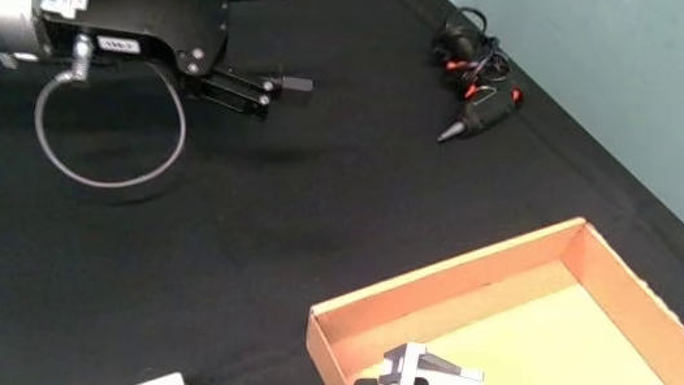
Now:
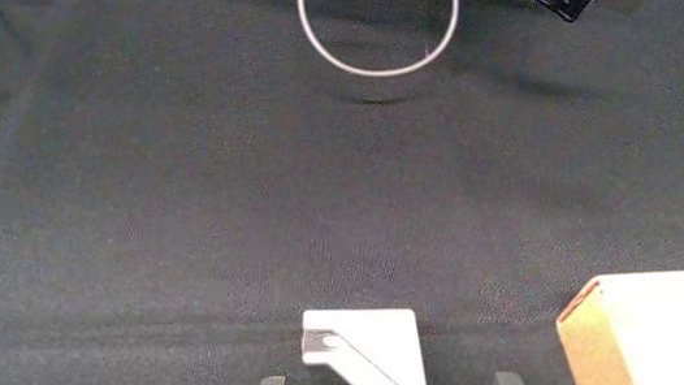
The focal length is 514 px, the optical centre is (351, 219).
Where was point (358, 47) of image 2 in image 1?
[112, 156]
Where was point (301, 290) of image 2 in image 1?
[95, 381]
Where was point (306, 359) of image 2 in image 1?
out of view
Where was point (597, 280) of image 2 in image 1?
[312, 309]
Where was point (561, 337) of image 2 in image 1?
[310, 354]
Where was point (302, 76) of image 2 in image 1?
[68, 192]
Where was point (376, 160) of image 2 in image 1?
[146, 252]
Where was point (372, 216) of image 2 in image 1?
[149, 301]
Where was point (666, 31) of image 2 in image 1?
[371, 88]
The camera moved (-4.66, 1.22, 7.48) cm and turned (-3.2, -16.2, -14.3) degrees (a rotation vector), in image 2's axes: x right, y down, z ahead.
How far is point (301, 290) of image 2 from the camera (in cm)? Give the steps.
In image 1: (95, 381)
Lens distortion: small
With the camera's turn undone = (95, 381) rotated by (3.2, 16.2, 14.3) degrees = (234, 292)
Parallax in x = 234 − 301 = -67 px
Pixels from centre = 234 − 351 = -117 px
Depth = (focal length × move right − pixels from centre × move ahead) / parallax = (514 × (-4.66) − (-117) × 7.48) / (-67) = (-2395.24 − (-875.16)) / (-67) = -1520.08 / (-67) = 22.7 cm
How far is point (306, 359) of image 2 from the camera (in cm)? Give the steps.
In image 1: out of view, so can't triangulate
Depth ≈ 20.2 cm
